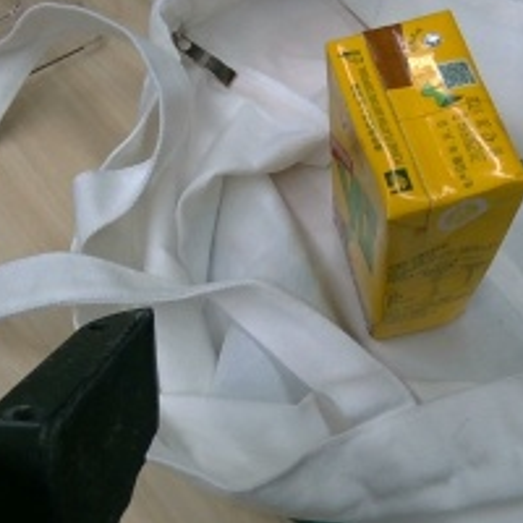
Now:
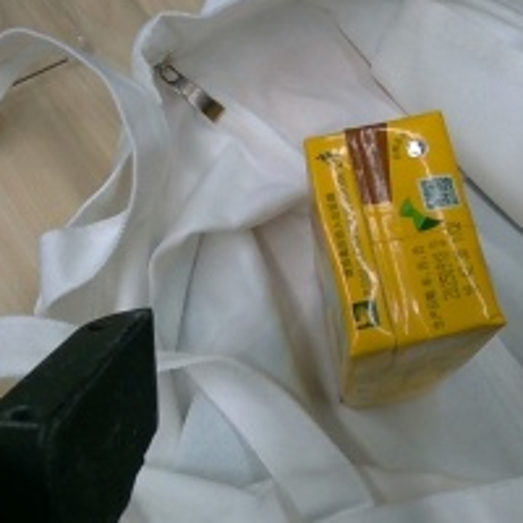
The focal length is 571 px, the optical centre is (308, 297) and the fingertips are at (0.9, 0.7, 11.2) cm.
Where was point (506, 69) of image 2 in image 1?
[499, 16]
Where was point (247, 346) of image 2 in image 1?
[276, 276]
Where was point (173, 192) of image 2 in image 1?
[194, 149]
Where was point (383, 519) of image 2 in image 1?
[425, 416]
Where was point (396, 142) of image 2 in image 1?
[411, 37]
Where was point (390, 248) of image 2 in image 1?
[415, 124]
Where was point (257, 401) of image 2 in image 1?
[291, 323]
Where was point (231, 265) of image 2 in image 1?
[254, 207]
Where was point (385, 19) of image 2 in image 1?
out of view
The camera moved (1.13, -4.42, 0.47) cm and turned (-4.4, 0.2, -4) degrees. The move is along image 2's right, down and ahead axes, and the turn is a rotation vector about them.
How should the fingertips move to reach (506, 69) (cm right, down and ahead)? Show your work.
Match in image 1: (499, 16)
Lens distortion: small
With the camera's turn undone = (499, 16) rotated by (4.4, -0.2, 4) degrees = (526, -25)
Shift in y = -25 - 69 = -94 px
Pixels from centre = -25 - 297 = -322 px
Depth = (focal length × move down - pixels from centre × move ahead) / shift = (571 × (-4.42) - (-322) × 0.47) / (-94) = (-2523.82 - (-151.34)) / (-94) = -2372.48 / (-94) = 25.2 cm
Right of the camera ≈ 8.8 cm
Down from the camera ≈ -10.2 cm
Offset = (right, down, depth) - fingertips = (8.8, -10.2, 25.2) - (0.9, 0.7, 11.2) = (7.9, -10.9, 14.0) cm
Between the fingers? no
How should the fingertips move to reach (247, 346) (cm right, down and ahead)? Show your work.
Match in image 1: (276, 276)
Lens distortion: small
With the camera's turn undone = (276, 276) rotated by (4.4, -0.2, 4) degrees = (277, 230)
Shift in y = 230 - 346 = -116 px
Pixels from centre = 230 - 297 = -67 px
Depth = (focal length × move down - pixels from centre × move ahead) / shift = (571 × (-4.42) - (-67) × 0.47) / (-116) = (-2523.82 - (-31.49)) / (-116) = -2492.33 / (-116) = 21.5 cm
Right of the camera = (x - centre x) × depth / focal length = (247 - 308) × 21.5 / 571 = -2.3 cm
Down from the camera = (y - centre y) × depth / focal length = (346 - 297) × 21.5 / 571 = 1.8 cm
Offset = (right, down, depth) - fingertips = (-2.3, 1.8, 21.5) - (0.9, 0.7, 11.2) = (-3.2, 1.1, 10.3) cm
Between the fingers? no
